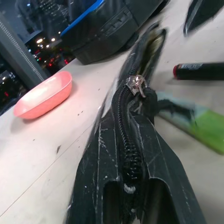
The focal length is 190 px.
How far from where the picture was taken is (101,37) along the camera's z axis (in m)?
0.42

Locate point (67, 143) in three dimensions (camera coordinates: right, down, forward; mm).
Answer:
(-60, 44, 251)

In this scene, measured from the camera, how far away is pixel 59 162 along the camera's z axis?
0.746 ft

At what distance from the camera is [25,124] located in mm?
400

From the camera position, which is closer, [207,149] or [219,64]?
[207,149]

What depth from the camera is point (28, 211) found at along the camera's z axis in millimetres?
182

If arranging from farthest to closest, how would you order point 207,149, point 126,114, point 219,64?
point 219,64, point 207,149, point 126,114

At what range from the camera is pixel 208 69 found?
0.21 meters

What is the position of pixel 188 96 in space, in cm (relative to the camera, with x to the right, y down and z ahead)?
(8.3, -1.7, 20.4)

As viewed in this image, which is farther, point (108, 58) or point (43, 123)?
point (108, 58)

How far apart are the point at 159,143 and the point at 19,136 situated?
358 mm

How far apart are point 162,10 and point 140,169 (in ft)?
2.13

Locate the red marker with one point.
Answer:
(218, 70)

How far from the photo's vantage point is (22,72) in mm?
775

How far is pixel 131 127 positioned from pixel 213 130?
0.10m

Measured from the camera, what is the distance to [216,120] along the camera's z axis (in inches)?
5.85

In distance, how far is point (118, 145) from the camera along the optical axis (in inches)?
2.74

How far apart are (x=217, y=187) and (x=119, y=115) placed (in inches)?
3.35
